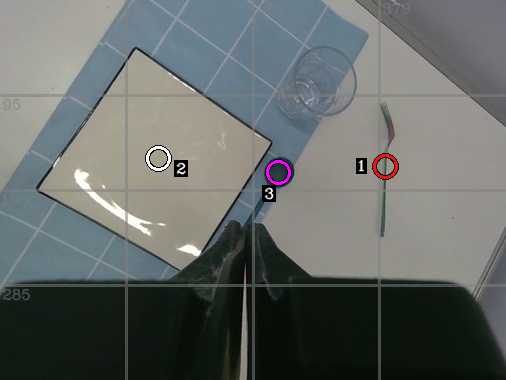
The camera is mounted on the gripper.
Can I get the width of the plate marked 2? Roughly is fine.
21cm.
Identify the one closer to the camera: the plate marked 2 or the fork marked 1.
The plate.
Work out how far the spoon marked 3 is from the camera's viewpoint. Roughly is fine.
44cm.
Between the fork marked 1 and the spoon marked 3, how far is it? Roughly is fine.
19cm.
